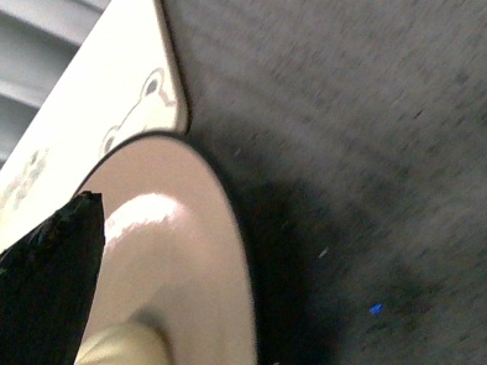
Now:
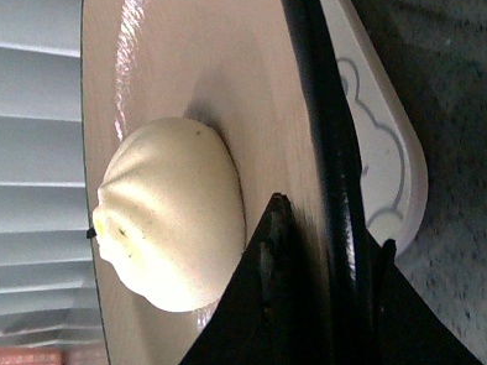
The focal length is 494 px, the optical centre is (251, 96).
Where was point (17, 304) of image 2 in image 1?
out of view
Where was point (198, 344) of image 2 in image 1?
on the gripper
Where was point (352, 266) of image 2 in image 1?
on the gripper
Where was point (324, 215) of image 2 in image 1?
on the gripper
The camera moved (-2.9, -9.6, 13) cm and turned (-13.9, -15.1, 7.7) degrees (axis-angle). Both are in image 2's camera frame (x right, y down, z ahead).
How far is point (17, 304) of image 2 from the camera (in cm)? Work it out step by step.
In image 1: out of view, so can't triangulate
Depth by eye: about 107.8 cm
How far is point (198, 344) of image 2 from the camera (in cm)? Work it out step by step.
In image 1: it moves with the camera, so can't triangulate
Depth by eye: about 6.2 cm
